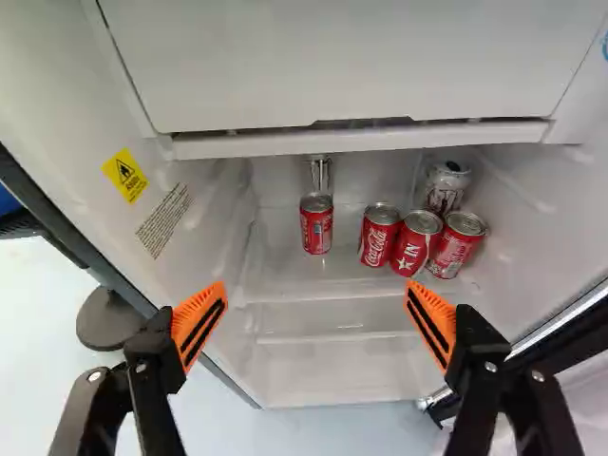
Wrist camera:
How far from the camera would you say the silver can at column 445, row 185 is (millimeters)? 336
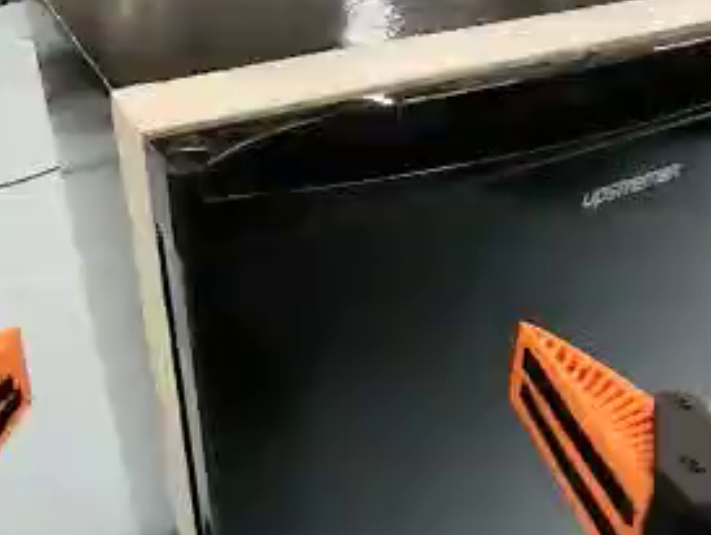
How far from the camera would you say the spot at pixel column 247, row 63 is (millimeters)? 274
